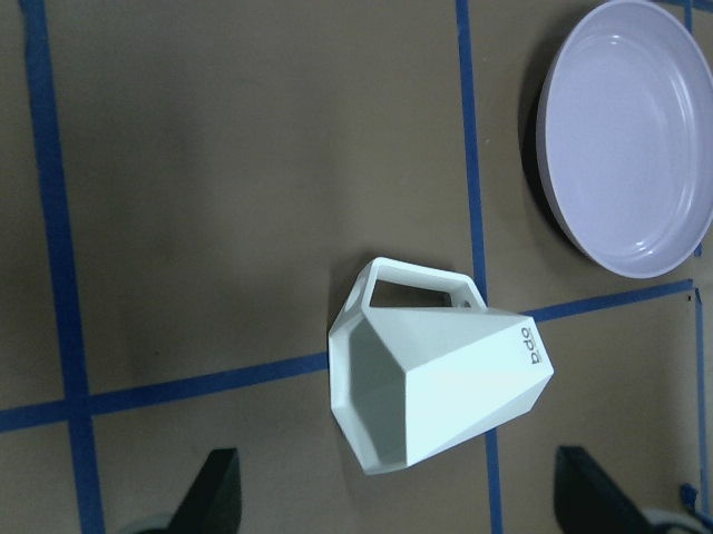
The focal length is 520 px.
the round pale lavender glossy plate at pixel (x=625, y=114) L/R of the fingertips: right
the round pale lavender glossy plate at pixel (x=625, y=114) along-axis offset from the gripper tips: 25 cm
tool-frame up/down offset to the round pale lavender glossy plate at pixel (x=625, y=114): up by 15 cm
